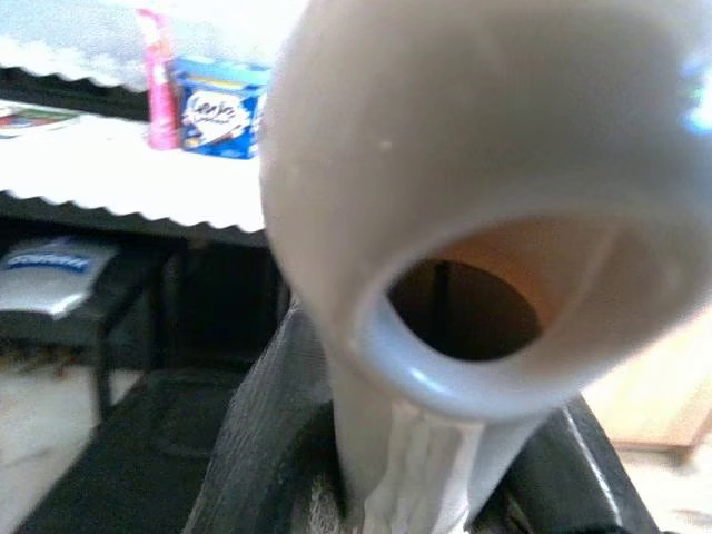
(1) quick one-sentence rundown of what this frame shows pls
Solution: A glossy pale grey object with a round hole fills much of the view up close, with a pink item and a blue package on a white-covered table behind it and a silvery bag on a dark surface at the left.
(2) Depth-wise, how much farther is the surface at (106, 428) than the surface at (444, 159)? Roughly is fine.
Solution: 809 millimeters
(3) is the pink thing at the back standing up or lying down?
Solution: standing up
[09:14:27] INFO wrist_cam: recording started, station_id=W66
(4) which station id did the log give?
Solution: W66
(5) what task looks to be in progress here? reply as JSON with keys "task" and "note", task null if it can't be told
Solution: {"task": null, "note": "a pale hollow object is right in front of the camera, but the frame doesn't show what is being done with it"}
